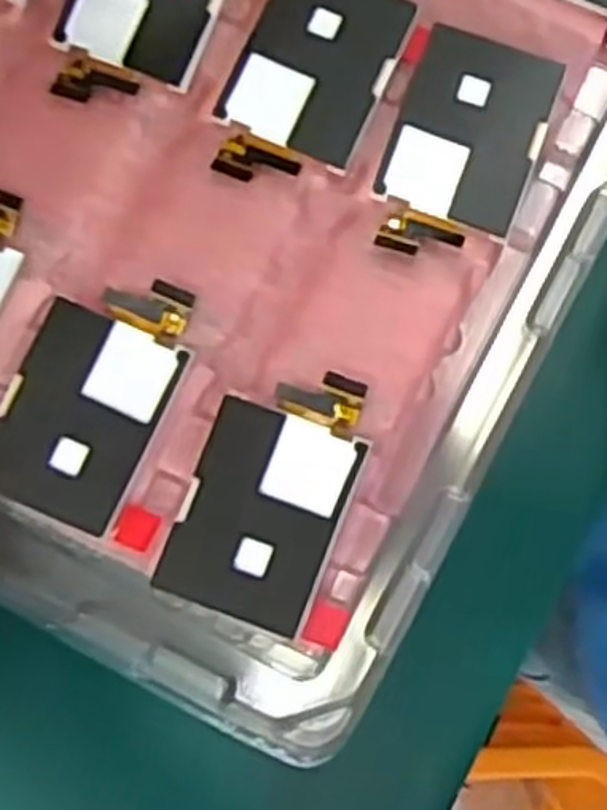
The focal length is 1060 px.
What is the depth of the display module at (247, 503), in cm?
23.9
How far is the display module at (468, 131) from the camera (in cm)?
25.6
